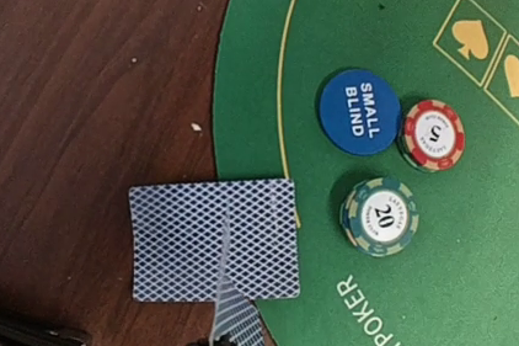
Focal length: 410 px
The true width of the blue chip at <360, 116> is 1.9 inches.
